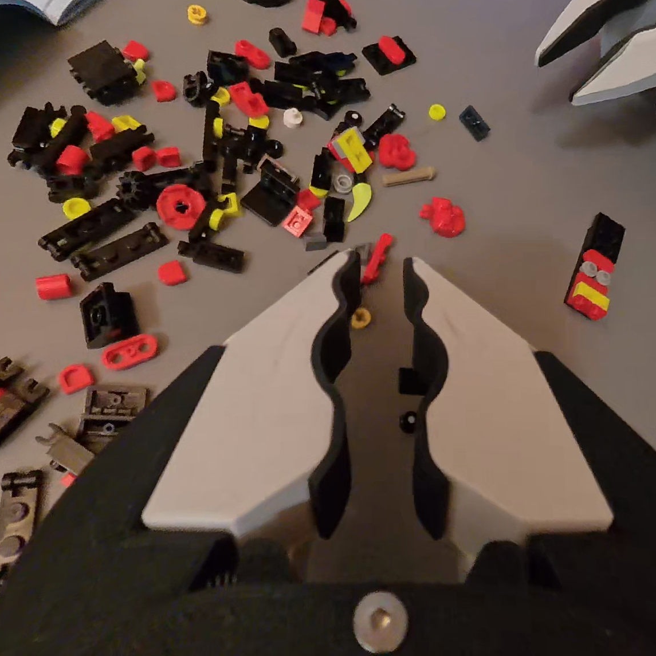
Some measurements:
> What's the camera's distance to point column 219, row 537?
0.066 m
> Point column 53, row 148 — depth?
0.168 m
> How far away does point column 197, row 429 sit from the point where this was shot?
0.082 m
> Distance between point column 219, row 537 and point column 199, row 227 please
0.125 m
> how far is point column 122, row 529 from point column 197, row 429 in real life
0.018 m
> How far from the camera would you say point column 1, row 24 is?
0.188 m
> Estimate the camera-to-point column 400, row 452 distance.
0.165 m
